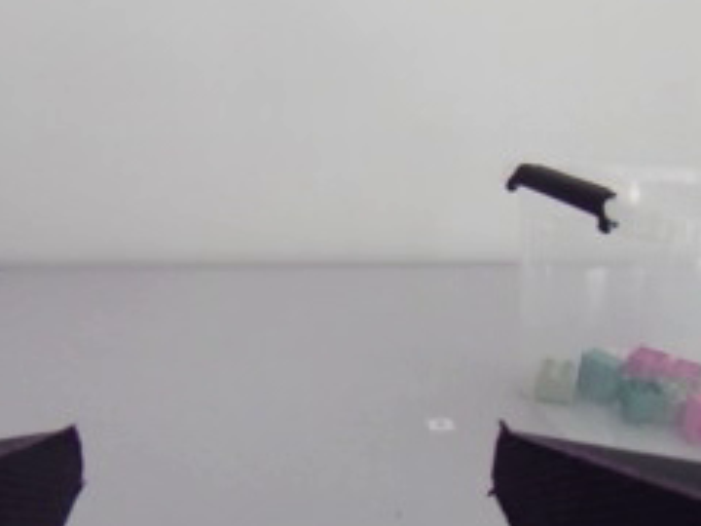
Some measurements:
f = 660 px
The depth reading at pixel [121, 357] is 54.3 centimetres.
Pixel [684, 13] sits 78.4 centimetres from the camera.
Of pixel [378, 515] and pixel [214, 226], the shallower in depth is pixel [378, 515].
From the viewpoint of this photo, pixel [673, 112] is 82.6 centimetres away.
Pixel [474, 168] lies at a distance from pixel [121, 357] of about 48.7 centimetres.
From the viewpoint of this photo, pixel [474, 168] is 81.2 centimetres away.
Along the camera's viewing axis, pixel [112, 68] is 71.4 centimetres out.
